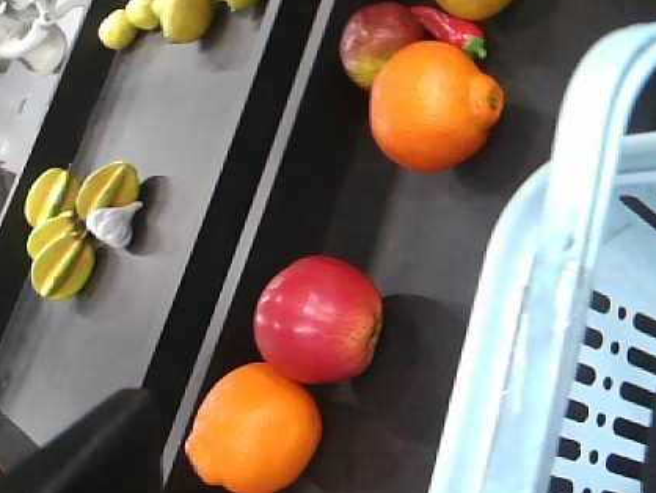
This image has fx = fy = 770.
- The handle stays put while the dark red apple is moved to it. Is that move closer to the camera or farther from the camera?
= closer
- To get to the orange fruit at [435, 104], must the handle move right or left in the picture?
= left
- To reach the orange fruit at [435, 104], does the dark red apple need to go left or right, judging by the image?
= right
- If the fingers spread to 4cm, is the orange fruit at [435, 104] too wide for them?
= Yes.
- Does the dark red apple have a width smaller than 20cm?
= Yes.
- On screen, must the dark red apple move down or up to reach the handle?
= up
